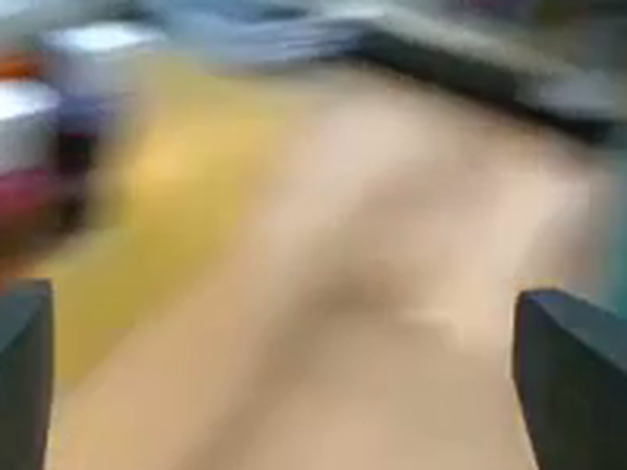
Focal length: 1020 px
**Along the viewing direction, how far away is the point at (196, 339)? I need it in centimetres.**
About 35.6 cm.

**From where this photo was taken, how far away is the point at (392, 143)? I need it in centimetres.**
About 52.0 cm.

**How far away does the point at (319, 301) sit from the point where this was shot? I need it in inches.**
About 15.4 in.

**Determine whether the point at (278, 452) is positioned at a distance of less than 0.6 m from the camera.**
Yes.

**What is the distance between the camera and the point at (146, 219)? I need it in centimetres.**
About 40.8 cm.

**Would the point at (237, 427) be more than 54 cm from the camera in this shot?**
No.

